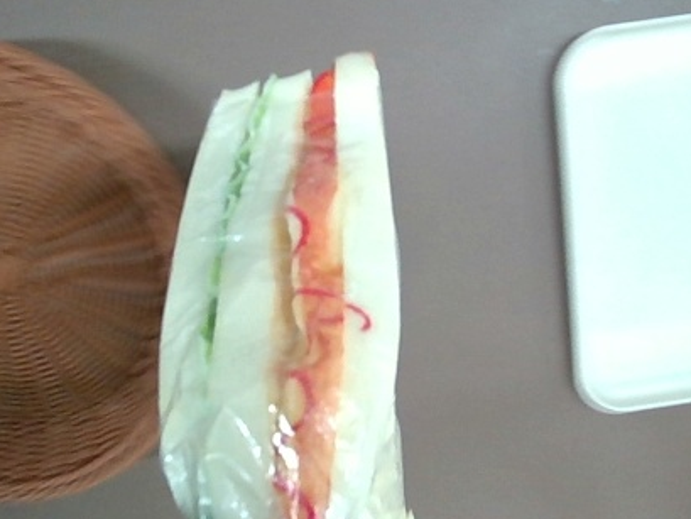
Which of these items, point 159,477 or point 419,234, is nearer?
point 419,234

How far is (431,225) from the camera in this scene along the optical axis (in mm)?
443

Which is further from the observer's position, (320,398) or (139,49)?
(139,49)

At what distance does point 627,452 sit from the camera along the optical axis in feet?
1.575

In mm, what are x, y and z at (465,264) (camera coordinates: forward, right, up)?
(449, 83, -4)

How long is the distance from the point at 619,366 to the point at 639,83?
19.6 centimetres

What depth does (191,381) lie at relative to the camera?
0.119 m

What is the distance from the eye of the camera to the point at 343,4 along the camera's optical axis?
1.345 feet

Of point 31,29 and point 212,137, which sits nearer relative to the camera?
point 212,137

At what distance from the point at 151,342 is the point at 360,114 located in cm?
33.2

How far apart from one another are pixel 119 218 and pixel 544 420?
0.330 m

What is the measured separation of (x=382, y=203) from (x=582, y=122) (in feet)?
1.056

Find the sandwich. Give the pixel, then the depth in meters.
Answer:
(291, 344), 0.120 meters

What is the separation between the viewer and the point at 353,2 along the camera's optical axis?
1.344 ft

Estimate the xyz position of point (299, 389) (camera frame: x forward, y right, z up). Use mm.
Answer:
(115, -8, -23)

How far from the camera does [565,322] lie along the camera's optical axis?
457mm

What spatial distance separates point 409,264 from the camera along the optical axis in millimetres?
450

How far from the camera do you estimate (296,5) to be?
411mm
